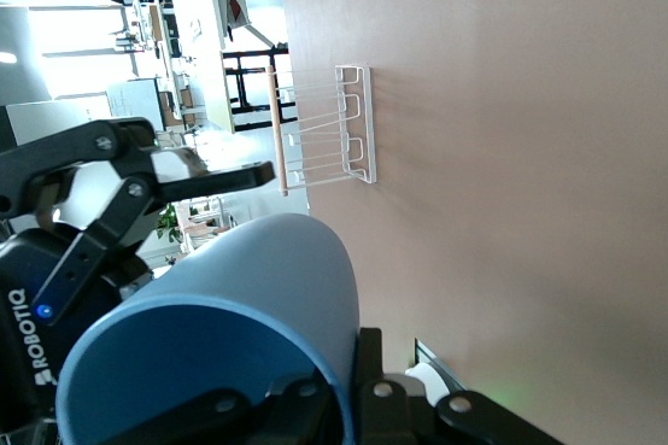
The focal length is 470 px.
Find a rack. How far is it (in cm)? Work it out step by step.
Position in the image: (333, 135)
Edge pixels: (318, 72), (324, 182)
Size in the image = √((324 − 318)² + (182 − 72)²) = 110 px
True size ≈ 26.9 cm
Depth = focal length × true size ÷ size in the image = 470 × 26.9 ÷ 110 = 114.9 cm
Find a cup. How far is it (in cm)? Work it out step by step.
Position in the image: (256, 310)
Edge pixels: (90, 328), (354, 345)
Size in the image = √((354 − 90)² + (345 − 328)²) = 265 px
True size ≈ 7.1 cm
Depth = focal length × true size ÷ size in the image = 470 × 7.1 ÷ 265 = 12.6 cm
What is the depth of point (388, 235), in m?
0.938
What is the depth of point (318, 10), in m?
1.009
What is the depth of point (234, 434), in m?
0.105
